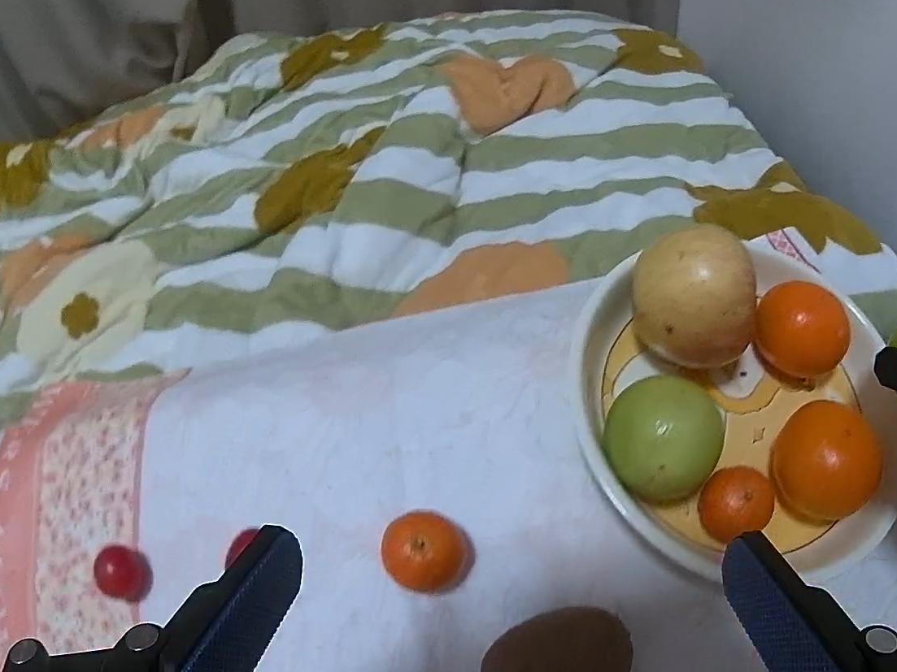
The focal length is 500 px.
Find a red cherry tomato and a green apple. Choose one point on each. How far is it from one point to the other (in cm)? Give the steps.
Red cherry tomato: pixel (118, 568), depth ≈ 19.1 cm
Green apple: pixel (664, 432), depth ≈ 19.7 cm
Gap in the image plane ≈ 28.3 cm
Depth gap = 19.7 − 19.1 = 0.6 cm
Straight-line distance = √(gap in the image plane² + depth gap²) = √(28.3² + 0.6²) = 28.3 cm
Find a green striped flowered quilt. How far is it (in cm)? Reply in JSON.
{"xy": [303, 190], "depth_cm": 57.4}
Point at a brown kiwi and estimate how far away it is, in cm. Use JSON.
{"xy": [560, 667], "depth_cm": 16.9}
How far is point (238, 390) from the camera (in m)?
0.267
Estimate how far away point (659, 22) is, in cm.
98.1
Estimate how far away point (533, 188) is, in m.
0.616
